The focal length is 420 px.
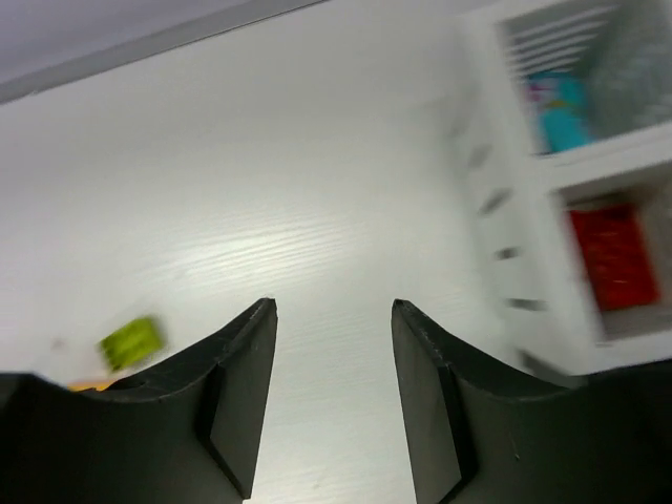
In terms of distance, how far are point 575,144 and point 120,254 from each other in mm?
370

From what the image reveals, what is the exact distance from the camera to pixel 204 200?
36.7cm

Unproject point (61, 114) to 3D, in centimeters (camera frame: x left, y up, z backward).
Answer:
(26.8, 13.4, -40.4)

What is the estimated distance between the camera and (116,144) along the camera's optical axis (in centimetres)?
38.9

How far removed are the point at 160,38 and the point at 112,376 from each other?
1.053 ft

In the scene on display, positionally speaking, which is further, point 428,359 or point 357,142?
point 357,142

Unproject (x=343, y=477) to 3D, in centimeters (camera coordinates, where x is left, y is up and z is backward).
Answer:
(-0.9, -17.9, -32.4)

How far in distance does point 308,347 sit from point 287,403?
0.049m

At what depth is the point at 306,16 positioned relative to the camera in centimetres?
36.3

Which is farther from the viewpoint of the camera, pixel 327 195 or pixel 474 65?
pixel 327 195

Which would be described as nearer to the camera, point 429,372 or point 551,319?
point 429,372

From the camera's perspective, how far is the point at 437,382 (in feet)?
0.268

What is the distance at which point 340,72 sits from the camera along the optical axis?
353 mm

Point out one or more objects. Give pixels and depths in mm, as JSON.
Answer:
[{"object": "green brick", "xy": [131, 339], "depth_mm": 350}, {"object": "red brick", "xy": [614, 252], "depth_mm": 261}, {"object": "white slatted container", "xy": [525, 158], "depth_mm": 196}]

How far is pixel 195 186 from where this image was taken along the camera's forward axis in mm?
370

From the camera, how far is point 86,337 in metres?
0.378

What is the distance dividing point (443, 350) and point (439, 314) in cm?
23.5

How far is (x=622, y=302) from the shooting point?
256mm
